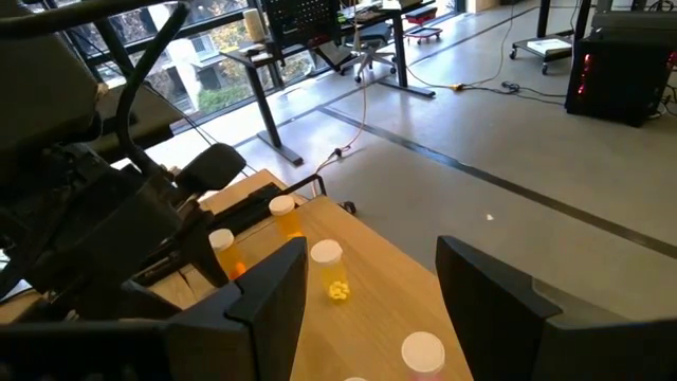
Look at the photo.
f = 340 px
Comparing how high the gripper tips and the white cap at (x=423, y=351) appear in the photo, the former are higher.
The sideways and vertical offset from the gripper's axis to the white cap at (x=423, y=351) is 4 cm to the right and 11 cm down.
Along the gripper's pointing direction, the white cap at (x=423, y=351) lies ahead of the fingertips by 7 cm.
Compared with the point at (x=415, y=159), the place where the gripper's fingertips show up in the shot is lower.
